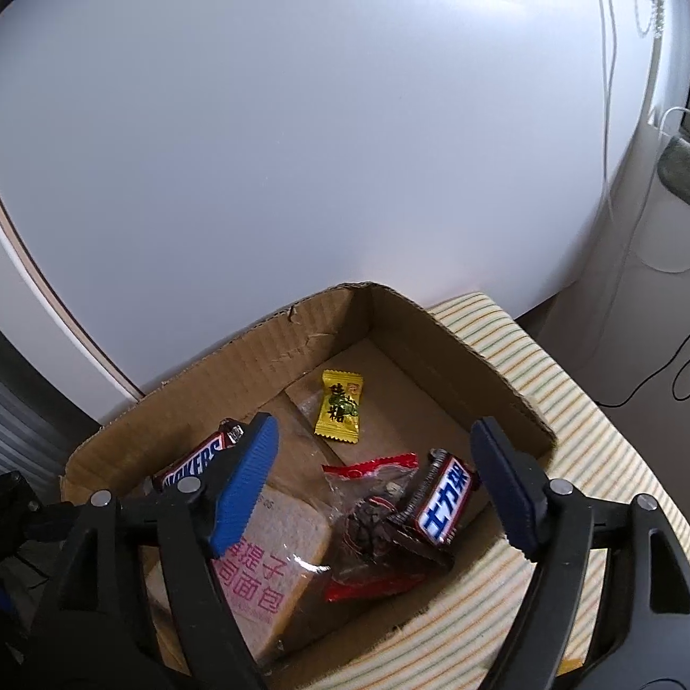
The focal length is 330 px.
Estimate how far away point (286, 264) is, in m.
0.186
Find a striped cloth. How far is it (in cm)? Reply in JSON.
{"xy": [571, 404], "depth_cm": 21.9}
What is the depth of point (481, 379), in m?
0.180
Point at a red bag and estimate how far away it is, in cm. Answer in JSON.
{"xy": [375, 520], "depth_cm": 14.6}
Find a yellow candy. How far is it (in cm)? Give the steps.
Location: (341, 406)
Edge pixels: (320, 404), (359, 408)
Apparent size = sqrt((359 - 320)^2 + (408 - 404)^2) = 39 px
Actual size: about 2.5 cm
Distance = focal length * actual size / apparent size = 330 * 2.5 / 39 = 21.2 cm
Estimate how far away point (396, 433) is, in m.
0.209
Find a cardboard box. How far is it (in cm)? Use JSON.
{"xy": [423, 329], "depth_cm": 20.3}
